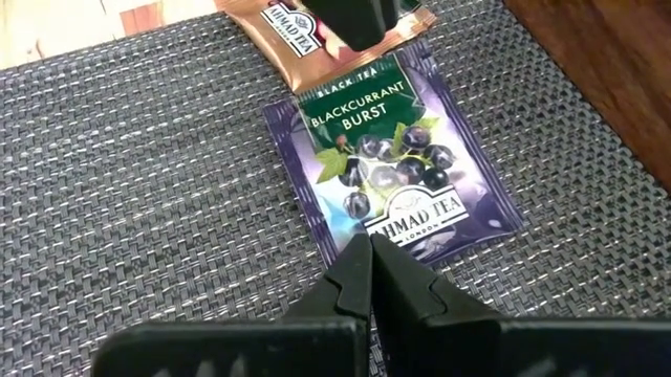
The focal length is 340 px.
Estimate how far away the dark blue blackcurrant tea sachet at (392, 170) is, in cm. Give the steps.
Real span ≈ 7.6 cm
Edge pixels: (350, 72), (432, 262)
Span in pixels = sqrt((432 - 350)^2 + (262 - 72)^2) = 207 px
Distance from the camera = focal length * real span / span in pixels = 340 * 7.6 / 207 = 12.5 cm
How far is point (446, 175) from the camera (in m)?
0.117
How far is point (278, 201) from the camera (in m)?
0.113
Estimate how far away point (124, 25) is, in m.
0.139
